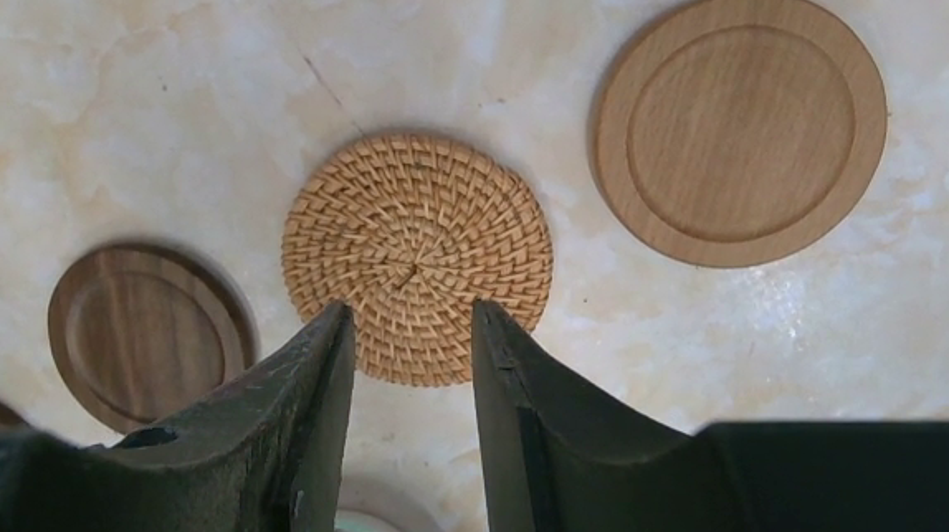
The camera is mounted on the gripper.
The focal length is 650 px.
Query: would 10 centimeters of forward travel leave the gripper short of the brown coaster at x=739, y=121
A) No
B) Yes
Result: A
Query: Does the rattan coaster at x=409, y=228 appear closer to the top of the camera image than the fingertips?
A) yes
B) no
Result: A
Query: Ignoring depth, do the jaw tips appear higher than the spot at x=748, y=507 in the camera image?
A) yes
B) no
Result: A
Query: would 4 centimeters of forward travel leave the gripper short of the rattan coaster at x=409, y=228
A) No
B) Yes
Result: B
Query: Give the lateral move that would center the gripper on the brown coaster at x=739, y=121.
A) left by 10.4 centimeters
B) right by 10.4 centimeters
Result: B
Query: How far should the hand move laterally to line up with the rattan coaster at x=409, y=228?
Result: left by 0.3 centimeters
